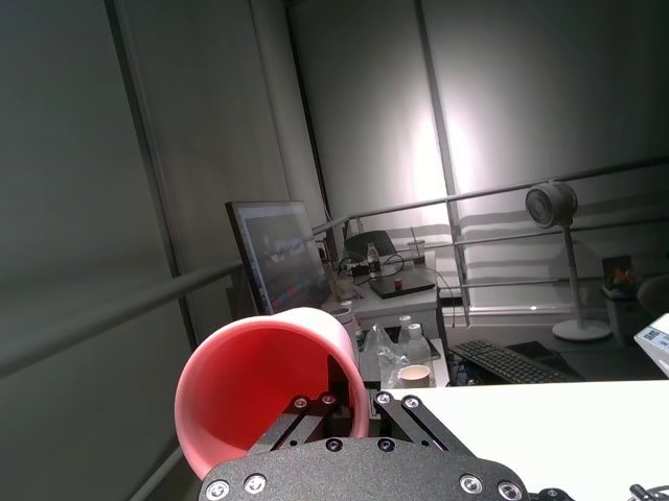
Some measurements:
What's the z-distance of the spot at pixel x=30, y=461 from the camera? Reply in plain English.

Depth: 2.4 ft.

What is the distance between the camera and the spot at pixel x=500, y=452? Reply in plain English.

About 1.6 ft.

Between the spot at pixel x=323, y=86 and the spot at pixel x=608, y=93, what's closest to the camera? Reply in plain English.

It's the spot at pixel x=608, y=93.

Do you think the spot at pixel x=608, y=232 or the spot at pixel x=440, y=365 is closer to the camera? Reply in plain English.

It looks like the spot at pixel x=440, y=365 is nearer.

